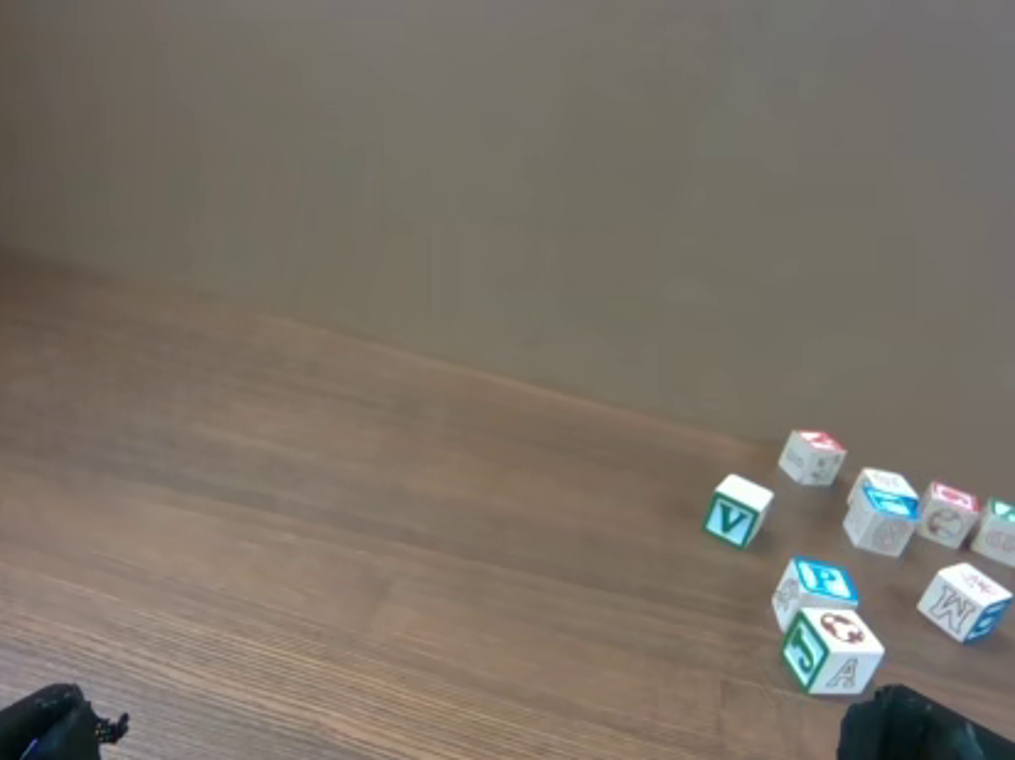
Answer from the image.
Is the arch-letter cube seen at [831, 650] broader than 2 cm? Answer yes or no.
Answer: yes
how far and which way, in camera directions (left/right, up/down, forward/back), is the pale cube seen at [967, 601] from the arch-letter cube seen at [831, 650]?
Answer: right by 10.6 cm; up by 0.8 cm; forward by 7.1 cm
